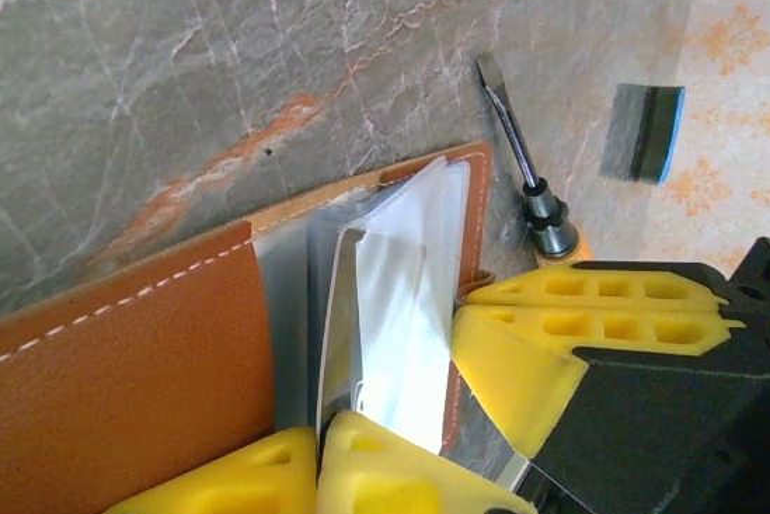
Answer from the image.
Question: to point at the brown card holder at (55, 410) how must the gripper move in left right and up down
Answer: 31 millimetres left; 28 millimetres up

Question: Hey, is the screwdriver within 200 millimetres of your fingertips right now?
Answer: yep

